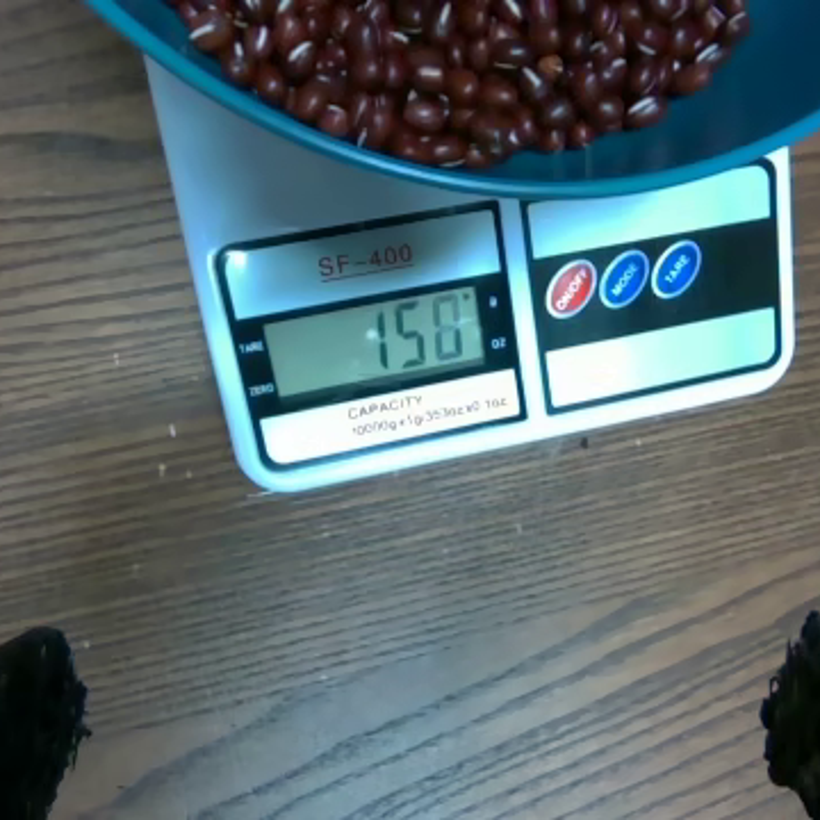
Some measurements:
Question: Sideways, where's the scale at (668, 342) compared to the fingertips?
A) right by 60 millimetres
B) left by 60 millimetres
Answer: A

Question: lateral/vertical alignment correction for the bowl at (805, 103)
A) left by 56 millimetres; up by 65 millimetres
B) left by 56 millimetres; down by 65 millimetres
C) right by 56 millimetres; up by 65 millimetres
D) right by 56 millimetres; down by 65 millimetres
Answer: C

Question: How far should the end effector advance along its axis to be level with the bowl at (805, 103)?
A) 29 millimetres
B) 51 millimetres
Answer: B

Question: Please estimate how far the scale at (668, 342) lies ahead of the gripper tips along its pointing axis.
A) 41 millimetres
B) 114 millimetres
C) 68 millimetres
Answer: B

